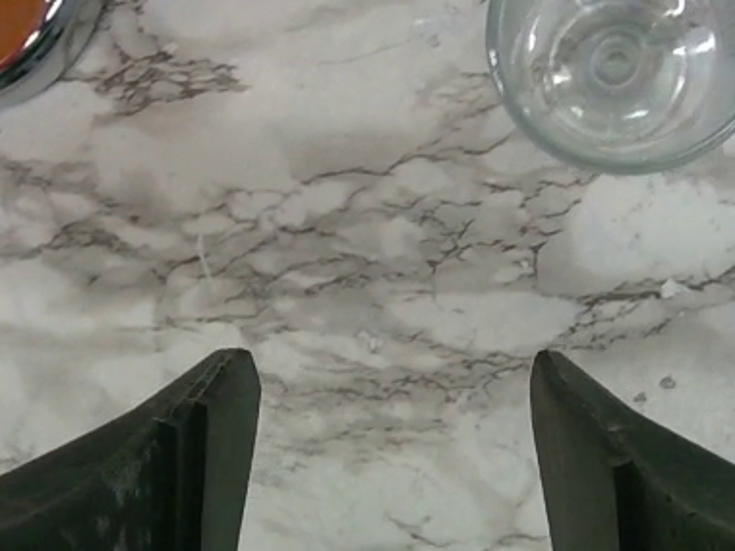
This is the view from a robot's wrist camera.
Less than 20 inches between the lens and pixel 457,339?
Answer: yes
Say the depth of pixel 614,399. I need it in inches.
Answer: approximately 4 inches
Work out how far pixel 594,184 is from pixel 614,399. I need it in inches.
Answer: approximately 7 inches
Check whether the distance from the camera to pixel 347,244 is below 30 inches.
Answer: yes
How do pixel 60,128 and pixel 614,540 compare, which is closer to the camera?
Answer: pixel 614,540
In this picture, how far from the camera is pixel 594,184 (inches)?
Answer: approximately 11 inches
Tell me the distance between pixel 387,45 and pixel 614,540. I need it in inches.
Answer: approximately 10 inches
